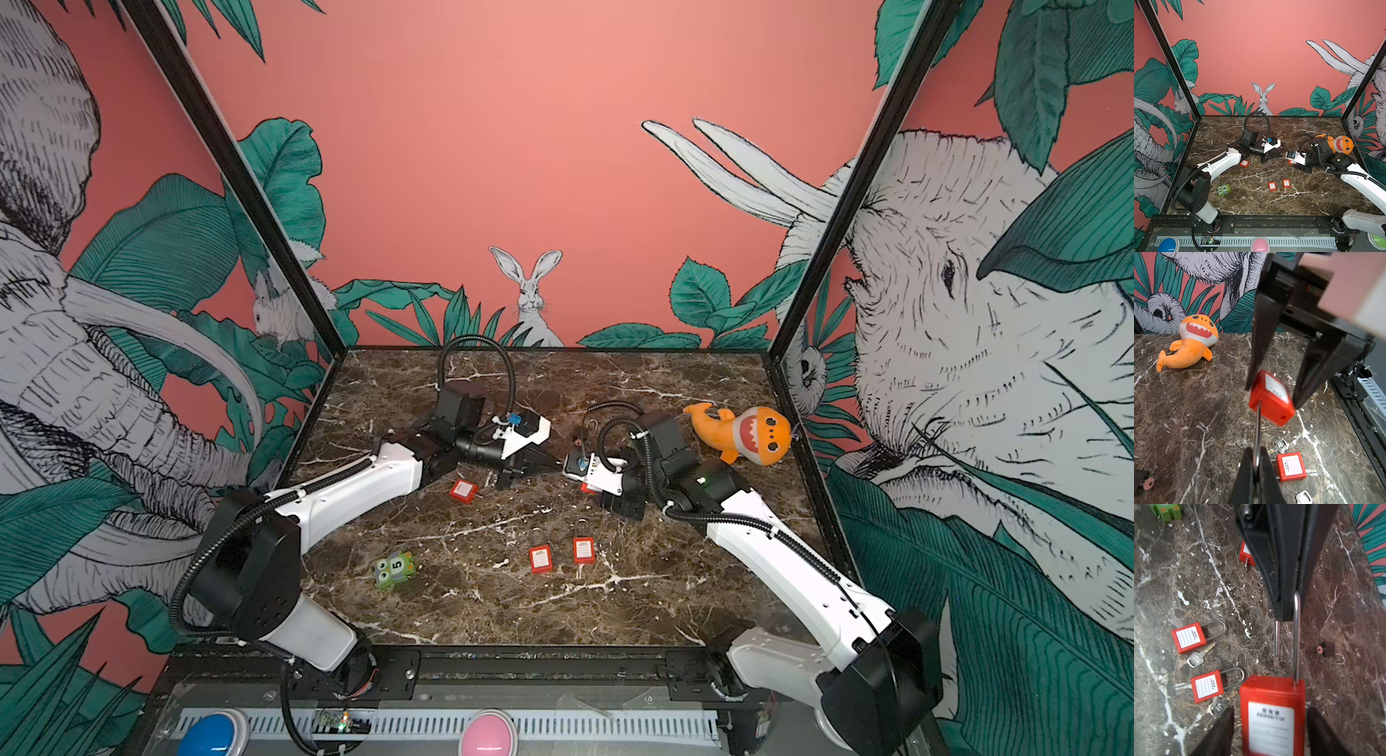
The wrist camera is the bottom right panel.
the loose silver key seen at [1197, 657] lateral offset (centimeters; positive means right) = -13
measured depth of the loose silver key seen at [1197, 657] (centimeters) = 26
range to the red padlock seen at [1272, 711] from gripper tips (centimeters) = 2
